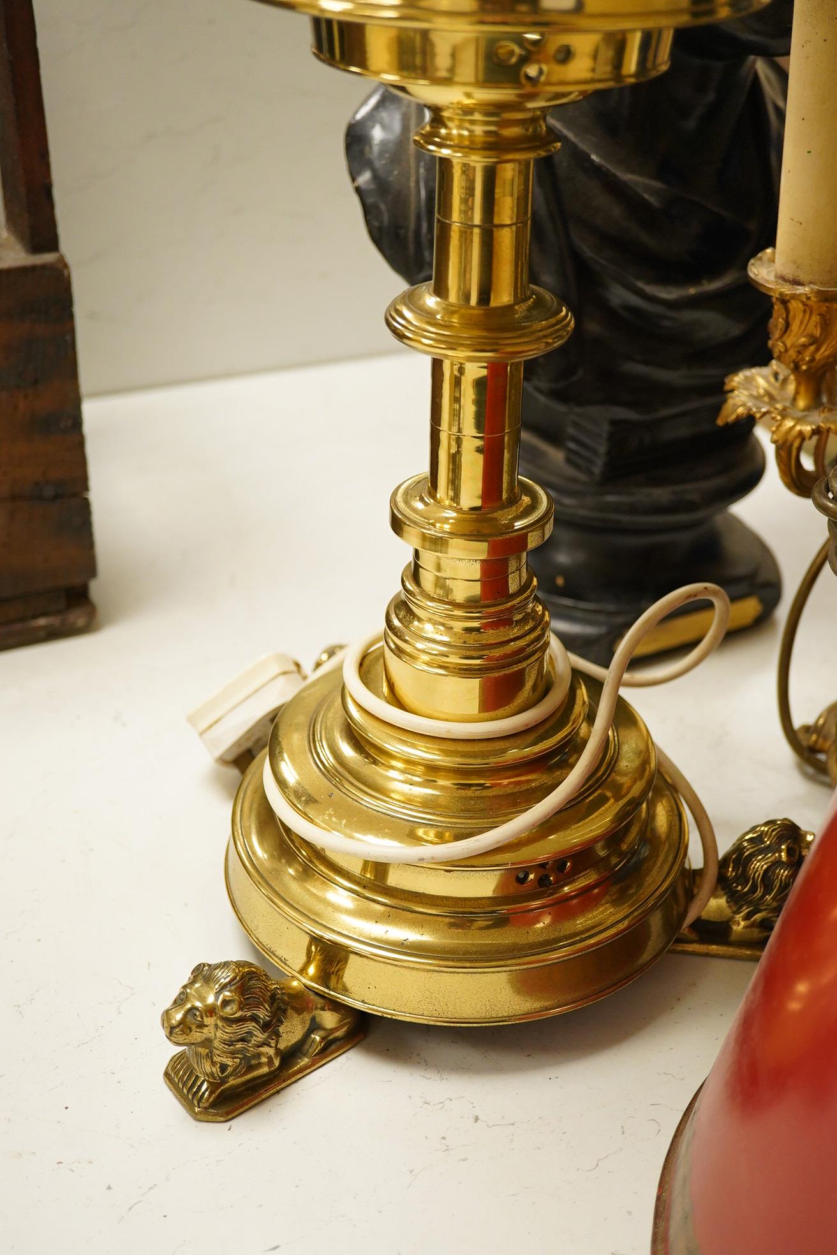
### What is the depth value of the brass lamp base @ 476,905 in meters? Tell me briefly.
About 0.854 metres from the camera.

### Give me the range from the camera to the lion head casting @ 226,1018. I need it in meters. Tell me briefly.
Roughly 0.834 metres.

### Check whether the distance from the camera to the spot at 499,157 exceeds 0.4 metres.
Yes.

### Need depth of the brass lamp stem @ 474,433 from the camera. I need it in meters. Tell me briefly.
It's 0.851 metres away.

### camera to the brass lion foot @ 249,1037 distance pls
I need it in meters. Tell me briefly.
It's about 0.844 metres away.

